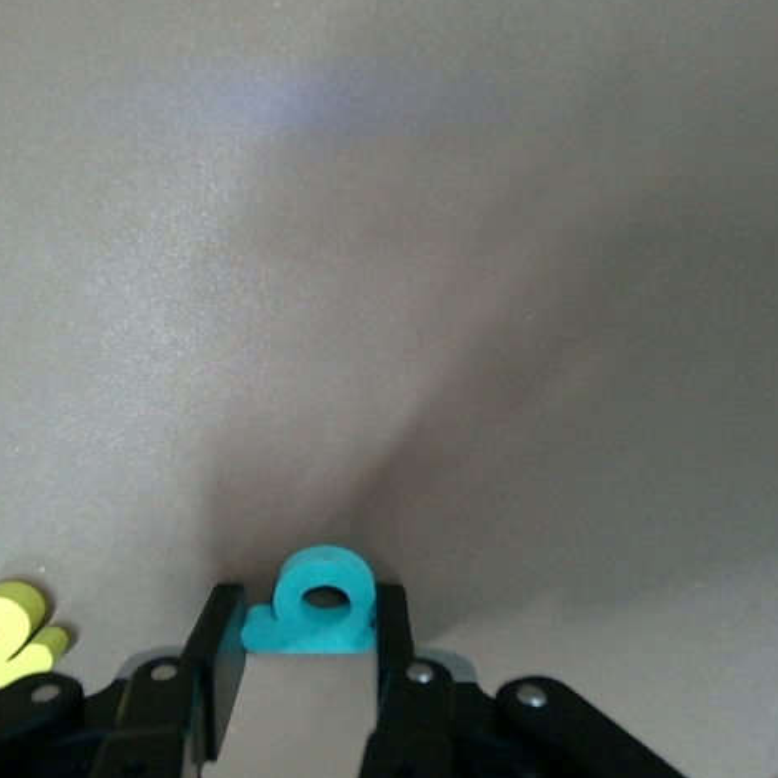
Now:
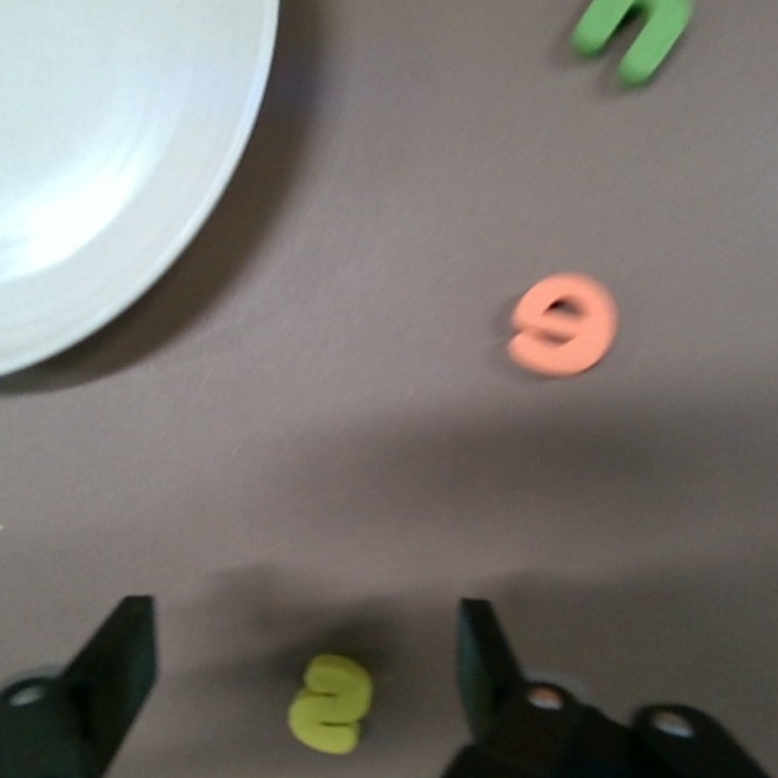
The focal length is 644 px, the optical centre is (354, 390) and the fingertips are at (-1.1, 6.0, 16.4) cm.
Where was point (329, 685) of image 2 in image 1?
out of view
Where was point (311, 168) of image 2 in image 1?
out of view
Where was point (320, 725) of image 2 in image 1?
[8, 661]
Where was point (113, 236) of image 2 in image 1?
out of view
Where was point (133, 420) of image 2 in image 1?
out of view
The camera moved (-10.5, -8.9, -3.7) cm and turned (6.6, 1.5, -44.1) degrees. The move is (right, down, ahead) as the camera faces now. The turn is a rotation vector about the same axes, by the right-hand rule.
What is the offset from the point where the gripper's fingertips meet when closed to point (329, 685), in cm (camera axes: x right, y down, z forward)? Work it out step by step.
Same point in image 1: out of view, so can't triangulate
Depth by eye ≈ 17.9 cm
Right of the camera = (x - centre x) · depth / focal length = (329 - 354) · 17.9 / 644 = -0.7 cm
Down from the camera = (y - centre y) · depth / focal length = (685 - 390) · 17.9 / 644 = 8.2 cm
Offset = (right, down, depth) - fingertips = (-0.7, 8.2, 17.9) - (-1.1, 6.0, 16.4) = (0.4, 2.2, 1.5) cm
Is that point where the fingertips would close? no
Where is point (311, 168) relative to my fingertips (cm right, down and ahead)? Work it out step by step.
Same point in image 1: out of view, so can't triangulate
Depth by eye ≈ 18.5 cm
Right of the camera = (x - centre x) · depth / focal length = (311 - 354) · 18.5 / 644 = -1.2 cm
Down from the camera = (y - centre y) · depth / focal length = (168 - 390) · 18.5 / 644 = -6.4 cm
Offset = (right, down, depth) - fingertips = (-1.2, -6.4, 18.5) - (-1.1, 6.0, 16.4) = (-0.1, -12.4, 2.1) cm
Is that point where the fingertips would close? no
